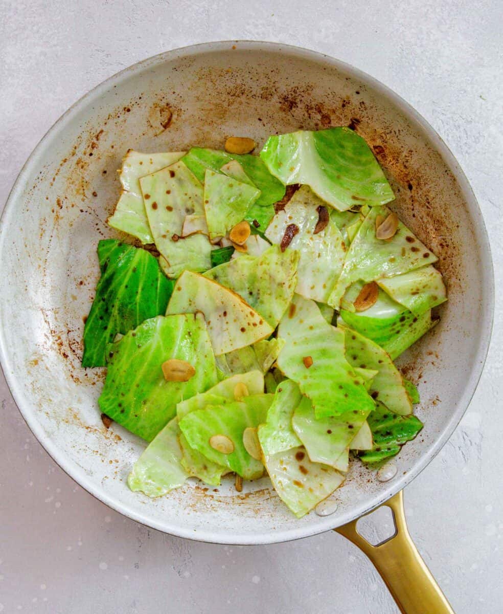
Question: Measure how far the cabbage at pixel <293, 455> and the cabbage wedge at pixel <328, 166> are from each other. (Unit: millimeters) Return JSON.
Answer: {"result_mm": 166}

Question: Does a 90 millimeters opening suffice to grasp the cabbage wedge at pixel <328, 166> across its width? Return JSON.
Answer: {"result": true}

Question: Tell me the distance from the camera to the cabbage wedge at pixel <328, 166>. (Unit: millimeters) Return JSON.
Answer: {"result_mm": 480}

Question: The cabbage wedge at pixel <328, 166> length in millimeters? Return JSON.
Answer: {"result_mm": 80}

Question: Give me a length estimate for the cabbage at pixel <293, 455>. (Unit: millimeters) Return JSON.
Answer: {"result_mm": 71}

